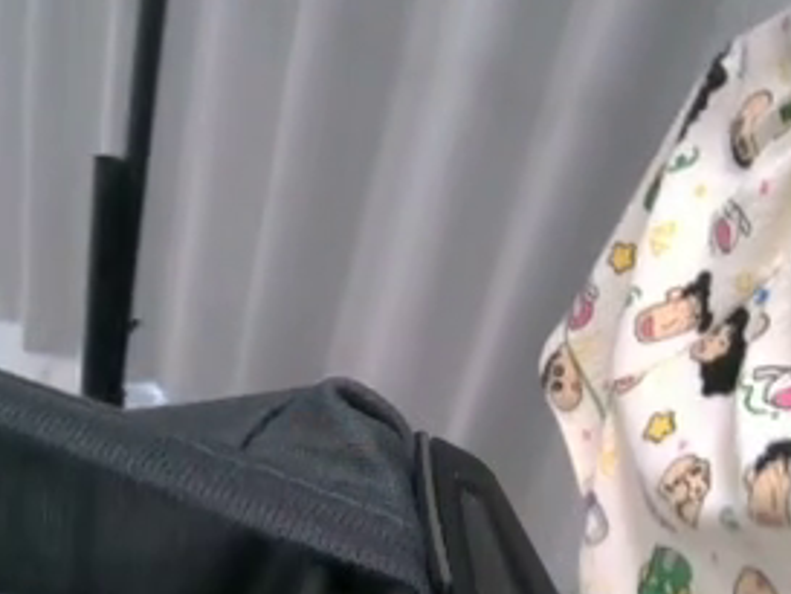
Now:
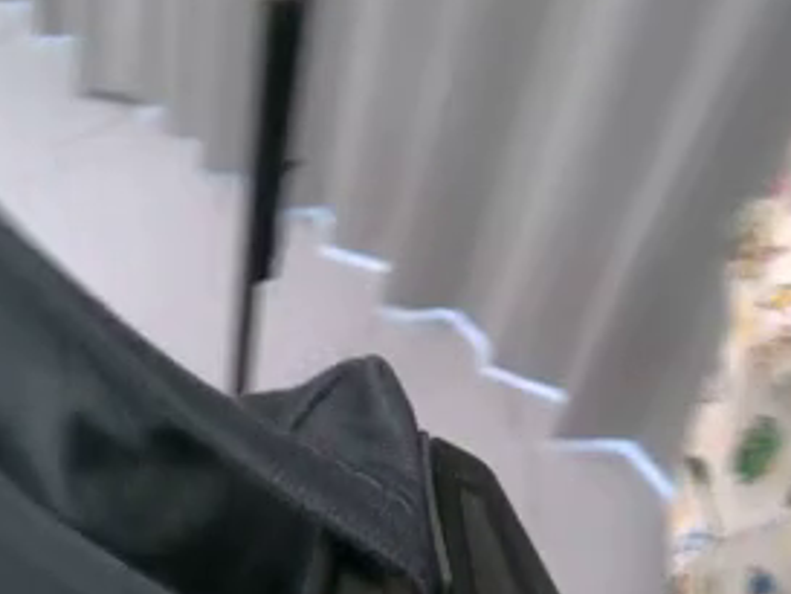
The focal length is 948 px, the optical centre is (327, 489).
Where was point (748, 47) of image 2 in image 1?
[558, 212]
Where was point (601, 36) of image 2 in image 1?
[420, 207]
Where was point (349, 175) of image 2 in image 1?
[181, 345]
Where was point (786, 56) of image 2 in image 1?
[594, 219]
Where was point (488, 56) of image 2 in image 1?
[312, 229]
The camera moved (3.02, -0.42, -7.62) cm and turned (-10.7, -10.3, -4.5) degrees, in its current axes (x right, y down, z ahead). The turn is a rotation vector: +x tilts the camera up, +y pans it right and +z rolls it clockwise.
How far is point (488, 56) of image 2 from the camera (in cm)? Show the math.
Same point in image 1: (312, 229)
Lens distortion: small
Without the rotation = (312, 229) rotated by (10.7, 10.3, 4.5) degrees = (519, 26)
Parallax in x = 519 - 488 = 31 px
Pixels from centre = 519 - 327 = 192 px
Depth = (focal length · move right - pixels from centre · move ahead) / parallax = (948 · 3.02 - 192 · (-7.62)) / 31 = (2862.96 - (-1463.04)) / 31 = 4326 / 31 = 139.5 cm
